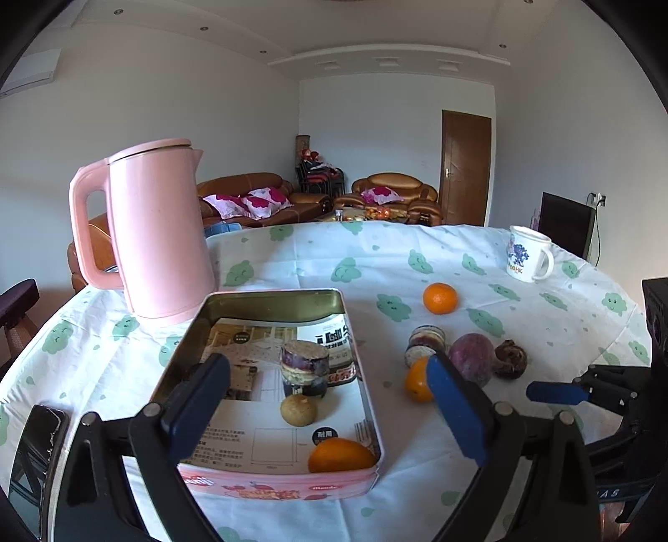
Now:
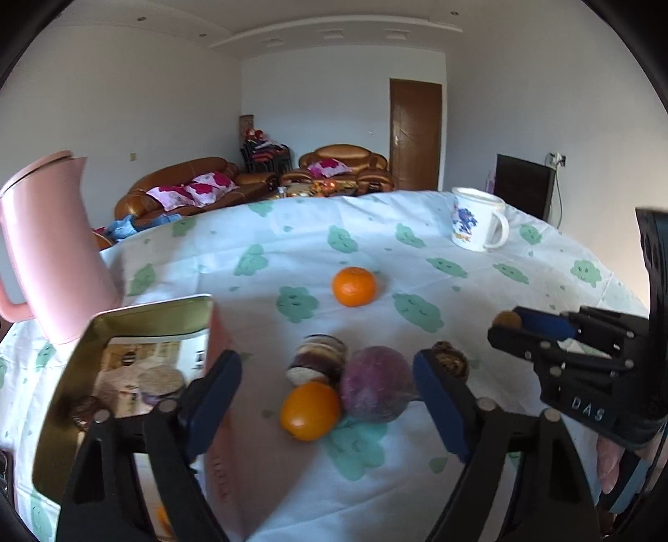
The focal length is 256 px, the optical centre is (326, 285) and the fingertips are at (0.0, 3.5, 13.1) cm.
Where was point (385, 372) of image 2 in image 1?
[483, 347]
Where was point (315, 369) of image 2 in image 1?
[430, 347]
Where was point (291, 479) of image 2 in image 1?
[411, 431]
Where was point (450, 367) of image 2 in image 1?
[516, 355]
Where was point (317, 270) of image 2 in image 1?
[404, 284]
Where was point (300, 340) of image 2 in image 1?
[410, 331]
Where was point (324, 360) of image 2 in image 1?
[436, 342]
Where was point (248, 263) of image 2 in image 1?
[343, 272]
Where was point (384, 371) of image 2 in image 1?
[482, 346]
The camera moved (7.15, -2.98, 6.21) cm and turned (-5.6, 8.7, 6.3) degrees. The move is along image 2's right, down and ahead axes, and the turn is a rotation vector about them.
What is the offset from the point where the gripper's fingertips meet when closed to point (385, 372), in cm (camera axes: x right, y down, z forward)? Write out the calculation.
Same point in image 1: (483, 347)
Lens distortion: noticeable, but triangulation still works here
Corrected for the turn = (483, 347) rotated by (5.6, -8.7, -6.3) degrees = (436, 304)
Shift in y = 304 - 372 = -68 px
Pixels from centre = 304 - 285 = 19 px
Depth = (focal length · move down - pixels from centre · move ahead) / shift = (256 · (-2.98) - 19 · 6.21) / (-68) = (-762.88 - 117.99) / (-68) = -880.87 / (-68) = 13.0 cm
Right of the camera ≈ 3.2 cm
Down from the camera ≈ 4.7 cm
Offset = (right, down, depth) - fingertips = (3.2, 4.7, 13.0) - (0.0, 3.5, 13.1) = (3.2, 1.2, -0.1) cm
Between the fingers? maybe
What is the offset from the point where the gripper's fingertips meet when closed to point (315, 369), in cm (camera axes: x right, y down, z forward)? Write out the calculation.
Same point in image 1: (430, 347)
Lens distortion: too large to triangulate
Estimated depth ≈ 16.2 cm
Right of the camera ≈ -0.8 cm
Down from the camera ≈ 5.5 cm
Offset = (right, down, depth) - fingertips = (-0.8, 5.5, 16.2) - (0.0, 3.5, 13.1) = (-0.8, 2.0, 3.1) cm
Between the fingers? no
